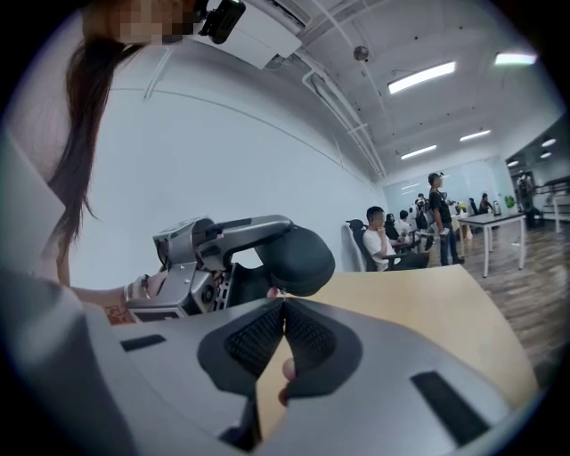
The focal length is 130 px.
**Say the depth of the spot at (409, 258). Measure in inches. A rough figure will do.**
Around 45 inches

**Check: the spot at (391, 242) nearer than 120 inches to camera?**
Yes

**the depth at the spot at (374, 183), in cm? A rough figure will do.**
Around 421 centimetres

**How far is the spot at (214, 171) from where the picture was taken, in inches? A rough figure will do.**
Around 27 inches

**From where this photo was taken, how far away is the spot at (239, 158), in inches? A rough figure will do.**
Around 32 inches

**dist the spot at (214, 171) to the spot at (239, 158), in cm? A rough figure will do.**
Around 21 centimetres

